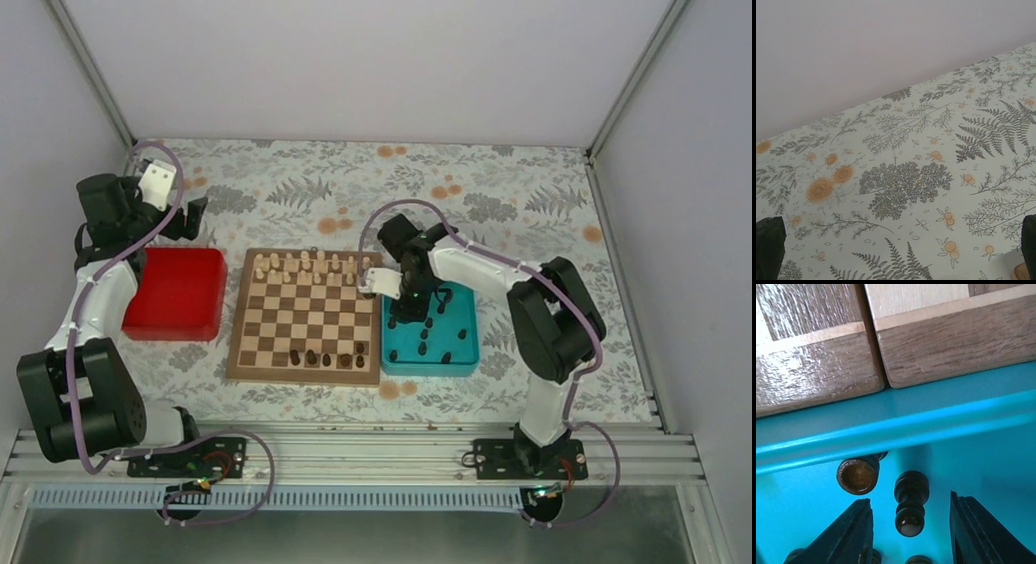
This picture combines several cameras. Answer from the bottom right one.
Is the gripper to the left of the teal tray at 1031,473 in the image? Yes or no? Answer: yes
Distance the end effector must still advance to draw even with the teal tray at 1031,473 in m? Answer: roughly 0.024 m
